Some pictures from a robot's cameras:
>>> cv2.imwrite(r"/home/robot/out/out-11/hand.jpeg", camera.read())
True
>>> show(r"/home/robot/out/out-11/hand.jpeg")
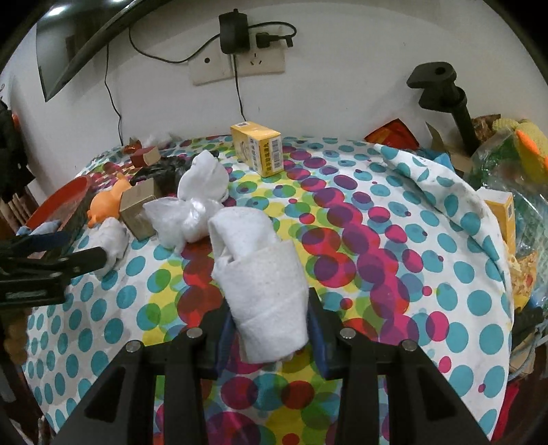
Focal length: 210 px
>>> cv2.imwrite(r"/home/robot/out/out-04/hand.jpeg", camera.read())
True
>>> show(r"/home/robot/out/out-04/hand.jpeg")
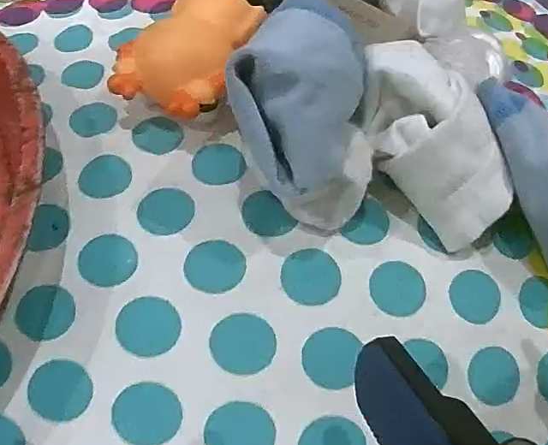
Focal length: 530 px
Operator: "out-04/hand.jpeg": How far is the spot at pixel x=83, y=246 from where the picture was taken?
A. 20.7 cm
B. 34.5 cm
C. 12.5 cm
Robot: A.
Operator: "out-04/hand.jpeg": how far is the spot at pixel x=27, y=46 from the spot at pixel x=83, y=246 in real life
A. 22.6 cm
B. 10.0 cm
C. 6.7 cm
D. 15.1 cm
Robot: D.
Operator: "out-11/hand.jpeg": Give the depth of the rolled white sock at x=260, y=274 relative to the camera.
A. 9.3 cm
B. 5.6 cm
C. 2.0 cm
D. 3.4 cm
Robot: A.
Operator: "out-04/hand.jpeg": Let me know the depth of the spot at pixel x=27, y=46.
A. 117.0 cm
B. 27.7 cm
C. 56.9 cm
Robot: B.
